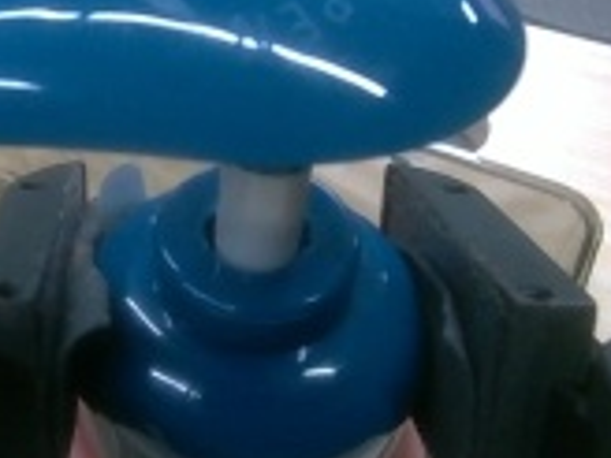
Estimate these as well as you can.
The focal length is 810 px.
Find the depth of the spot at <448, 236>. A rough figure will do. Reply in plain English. That's 9 centimeters.
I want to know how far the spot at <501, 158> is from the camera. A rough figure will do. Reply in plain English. Approximately 32 centimeters.
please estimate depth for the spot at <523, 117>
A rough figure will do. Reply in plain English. Estimated at 33 centimeters.
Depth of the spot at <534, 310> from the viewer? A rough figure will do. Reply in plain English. I'd say 7 centimeters.
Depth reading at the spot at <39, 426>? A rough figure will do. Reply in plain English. Roughly 7 centimeters.
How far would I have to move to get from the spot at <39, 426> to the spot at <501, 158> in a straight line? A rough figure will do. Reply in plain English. That's roughly 27 centimeters.
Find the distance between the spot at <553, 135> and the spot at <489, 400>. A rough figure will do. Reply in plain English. I'd say 27 centimeters.
